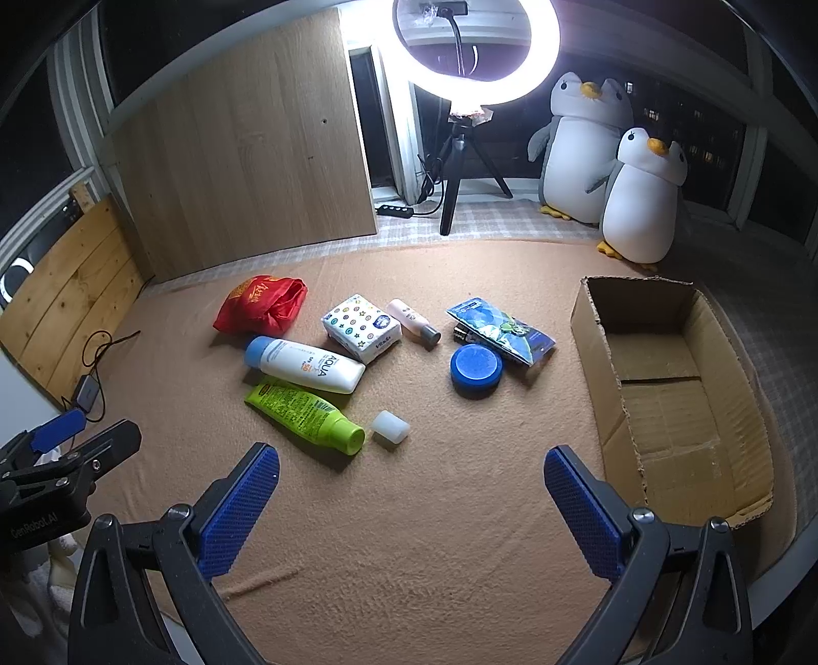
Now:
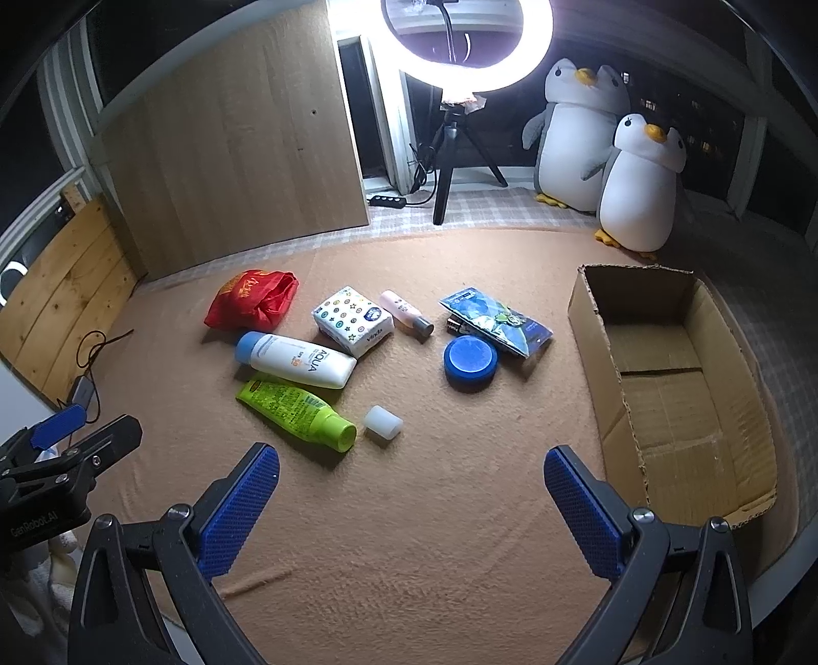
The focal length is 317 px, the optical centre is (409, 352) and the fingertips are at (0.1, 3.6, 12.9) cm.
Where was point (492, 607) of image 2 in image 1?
[494, 607]
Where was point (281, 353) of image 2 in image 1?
[291, 358]
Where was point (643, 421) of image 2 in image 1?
[642, 427]
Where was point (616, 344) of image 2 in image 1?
[617, 353]
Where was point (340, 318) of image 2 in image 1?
[350, 325]
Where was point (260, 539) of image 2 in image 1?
[265, 539]
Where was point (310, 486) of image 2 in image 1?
[318, 488]
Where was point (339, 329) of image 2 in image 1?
[349, 335]
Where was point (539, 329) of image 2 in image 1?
[543, 339]
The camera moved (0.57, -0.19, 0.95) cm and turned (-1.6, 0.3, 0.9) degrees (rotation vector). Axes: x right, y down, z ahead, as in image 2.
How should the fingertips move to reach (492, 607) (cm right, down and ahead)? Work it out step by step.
Match in image 1: (494, 607)
Lens distortion: large, but it mostly cancels out here
With the camera's turn undone = (494, 607) rotated by (1.6, -0.3, -0.9) degrees = (494, 591)
Shift in y = 591 - 607 = -16 px
Pixels from centre = 591 - 352 = 239 px
Depth = (focal length * move down - pixels from centre * move ahead) / shift = (317 * (-0.19) - 239 * 0.95) / (-16) = (-60.23 - 227.05) / (-16) = -287.28 / (-16) = 18.0 cm
Right of the camera ~ 6.4 cm
Down from the camera ~ 19.9 cm
From the fingertips = (right, down, depth) - fingertips = (6.4, 19.9, 18.0) - (0.1, 3.6, 12.9) = (6.3, 16.3, 5.1) cm
Between the fingers? no
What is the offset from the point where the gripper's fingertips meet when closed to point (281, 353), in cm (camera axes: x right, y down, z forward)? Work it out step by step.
Match in image 1: (291, 358)
Lens distortion: small
With the camera's turn undone = (291, 358) rotated by (1.6, -0.3, -0.9) degrees = (289, 351)
Shift in x = 289 - 281 = 8 px, too small to triangulate
Depth ~ 31.0 cm
Right of the camera ~ -13.3 cm
Down from the camera ~ 0.1 cm
From the fingertips = (right, down, depth) - fingertips = (-13.3, 0.1, 31.0) - (0.1, 3.6, 12.9) = (-13.4, -3.5, 18.1) cm
Between the fingers? no
